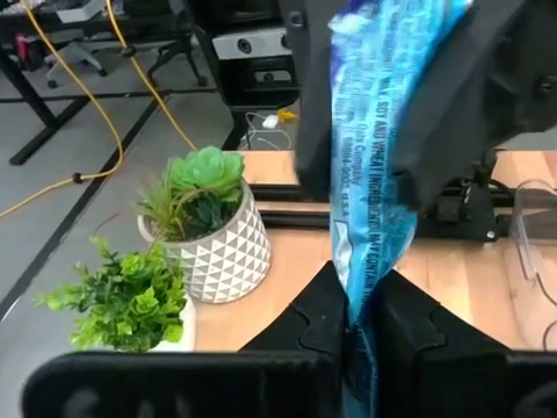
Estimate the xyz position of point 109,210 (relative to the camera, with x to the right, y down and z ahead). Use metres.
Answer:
(-0.883, 0.010, 2.073)

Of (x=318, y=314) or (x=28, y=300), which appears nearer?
(x=318, y=314)

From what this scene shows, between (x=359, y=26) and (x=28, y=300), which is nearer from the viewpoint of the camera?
(x=359, y=26)

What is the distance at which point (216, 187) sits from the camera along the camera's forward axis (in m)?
0.41

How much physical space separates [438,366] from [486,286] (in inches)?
17.50

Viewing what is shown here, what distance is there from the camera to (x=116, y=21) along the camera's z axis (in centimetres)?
159.1

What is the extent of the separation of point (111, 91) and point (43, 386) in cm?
340.7

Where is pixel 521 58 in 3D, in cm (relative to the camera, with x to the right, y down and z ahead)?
(6.6, -4.1, 9.5)

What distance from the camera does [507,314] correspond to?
1.311 ft

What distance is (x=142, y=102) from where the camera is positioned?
2.85m

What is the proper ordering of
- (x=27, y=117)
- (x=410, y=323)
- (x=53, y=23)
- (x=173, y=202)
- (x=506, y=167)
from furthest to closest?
(x=27, y=117) > (x=53, y=23) > (x=506, y=167) > (x=173, y=202) > (x=410, y=323)

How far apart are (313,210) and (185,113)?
7.392ft

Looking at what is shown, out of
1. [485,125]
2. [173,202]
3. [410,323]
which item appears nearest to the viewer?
[410,323]

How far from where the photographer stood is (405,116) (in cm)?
6.9

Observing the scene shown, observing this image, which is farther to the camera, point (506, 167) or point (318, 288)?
point (506, 167)

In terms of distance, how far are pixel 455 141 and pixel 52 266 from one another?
6.973 ft

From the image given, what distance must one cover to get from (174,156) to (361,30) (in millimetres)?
2330

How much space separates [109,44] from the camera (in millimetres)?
3566

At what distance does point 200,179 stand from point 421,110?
0.36 meters

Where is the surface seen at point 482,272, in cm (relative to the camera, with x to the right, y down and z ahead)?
(25.2, 7.8, 44.0)

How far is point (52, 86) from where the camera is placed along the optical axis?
3.35m

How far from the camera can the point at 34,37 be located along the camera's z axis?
340.9 cm

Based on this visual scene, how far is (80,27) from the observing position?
1.66 metres
